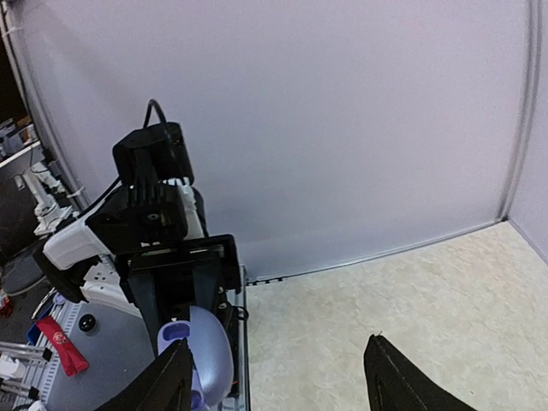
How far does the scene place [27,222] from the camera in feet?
5.08

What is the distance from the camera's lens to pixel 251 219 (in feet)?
1.98

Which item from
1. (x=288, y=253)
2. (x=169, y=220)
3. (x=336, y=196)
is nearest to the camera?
(x=169, y=220)

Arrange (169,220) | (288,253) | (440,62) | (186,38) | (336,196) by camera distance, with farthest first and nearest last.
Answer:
(288,253)
(336,196)
(440,62)
(186,38)
(169,220)

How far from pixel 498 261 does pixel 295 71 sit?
59.5 centimetres

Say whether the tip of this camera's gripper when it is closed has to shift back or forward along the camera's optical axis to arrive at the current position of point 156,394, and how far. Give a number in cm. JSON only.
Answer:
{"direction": "back", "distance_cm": 3.1}

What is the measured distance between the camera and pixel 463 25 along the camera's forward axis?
39.6cm

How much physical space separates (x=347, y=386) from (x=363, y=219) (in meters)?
0.35

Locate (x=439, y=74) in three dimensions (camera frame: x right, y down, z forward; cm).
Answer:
(30.9, -24.3, 45.3)

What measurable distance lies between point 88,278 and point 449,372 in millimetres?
628

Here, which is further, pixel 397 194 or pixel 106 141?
pixel 397 194

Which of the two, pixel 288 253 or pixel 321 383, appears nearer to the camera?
pixel 321 383

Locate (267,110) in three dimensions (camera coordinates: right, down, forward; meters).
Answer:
(-0.013, -0.160, 0.483)

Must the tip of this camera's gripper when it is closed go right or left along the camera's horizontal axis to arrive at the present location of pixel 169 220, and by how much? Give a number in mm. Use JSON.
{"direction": "left", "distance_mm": 66}

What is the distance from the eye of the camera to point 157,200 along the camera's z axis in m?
0.15

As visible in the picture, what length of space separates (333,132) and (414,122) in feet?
0.55

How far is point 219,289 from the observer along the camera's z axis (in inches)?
7.82

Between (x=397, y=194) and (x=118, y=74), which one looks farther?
(x=397, y=194)

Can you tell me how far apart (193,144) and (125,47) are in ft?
0.70

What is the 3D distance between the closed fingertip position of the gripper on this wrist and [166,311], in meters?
0.15

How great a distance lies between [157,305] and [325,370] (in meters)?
0.37

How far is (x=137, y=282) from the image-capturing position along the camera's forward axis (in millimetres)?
189

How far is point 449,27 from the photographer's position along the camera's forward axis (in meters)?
0.40

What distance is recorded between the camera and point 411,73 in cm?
45.3

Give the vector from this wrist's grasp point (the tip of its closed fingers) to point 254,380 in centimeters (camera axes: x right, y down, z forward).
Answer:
(-3.7, 25.2, 34.9)

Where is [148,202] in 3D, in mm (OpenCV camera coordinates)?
(-70, -1, 152)

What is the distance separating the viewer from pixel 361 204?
602 mm
